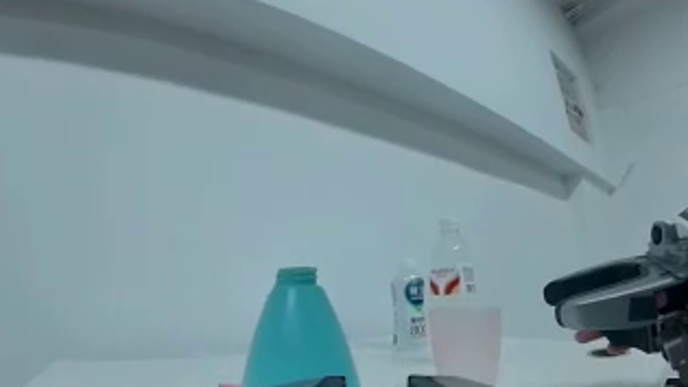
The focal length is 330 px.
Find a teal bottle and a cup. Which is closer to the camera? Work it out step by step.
Teal bottle: at (298, 344), depth ~ 17.4 cm
Cup: at (461, 333), depth ~ 30.2 cm
Comparison: 17.4 < 30.2
Closer: teal bottle
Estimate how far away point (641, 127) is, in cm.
208.7
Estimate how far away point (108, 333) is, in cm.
47.2
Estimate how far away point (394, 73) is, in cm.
90.2
